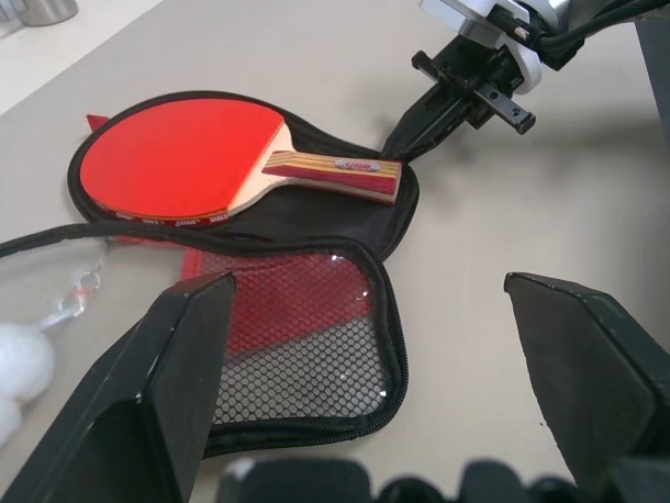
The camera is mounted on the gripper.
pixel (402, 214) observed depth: 287 mm
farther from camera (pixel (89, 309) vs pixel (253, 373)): Pixel (89, 309)
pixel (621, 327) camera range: 68 mm
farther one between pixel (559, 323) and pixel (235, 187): Pixel (235, 187)
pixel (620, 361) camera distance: 64 mm
